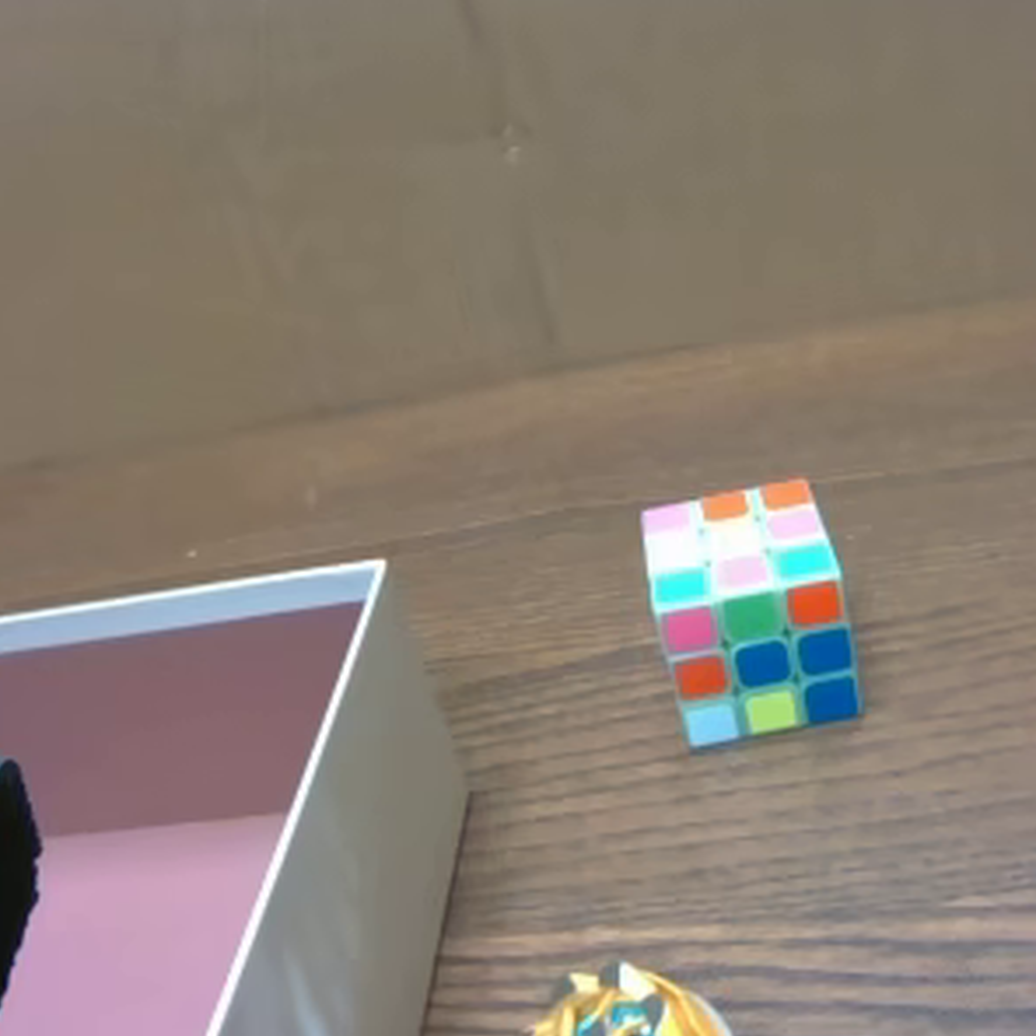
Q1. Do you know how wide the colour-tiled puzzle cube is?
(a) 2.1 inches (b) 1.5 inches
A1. a

